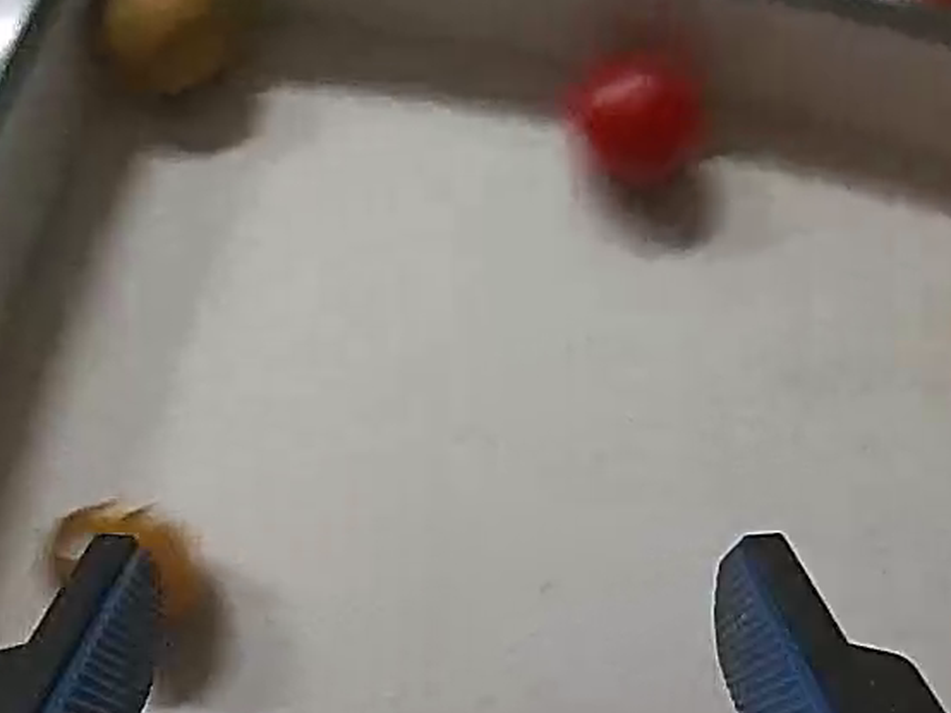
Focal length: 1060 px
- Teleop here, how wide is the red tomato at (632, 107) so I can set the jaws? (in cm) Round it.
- 2 centimetres
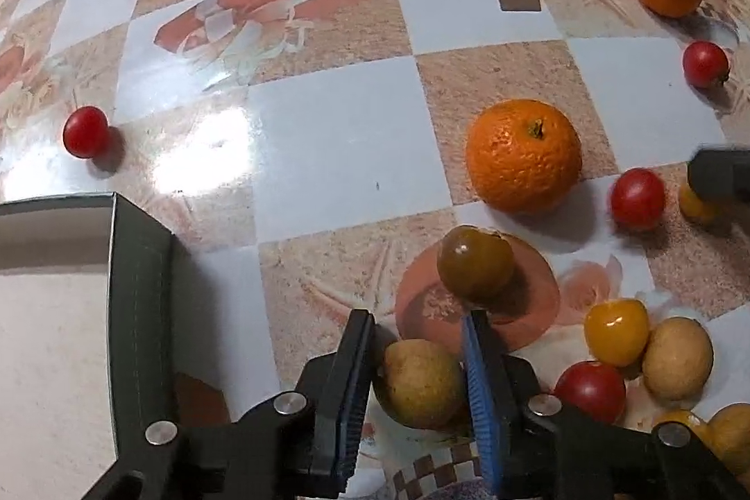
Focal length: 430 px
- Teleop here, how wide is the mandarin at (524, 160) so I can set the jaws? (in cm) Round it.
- 3 centimetres
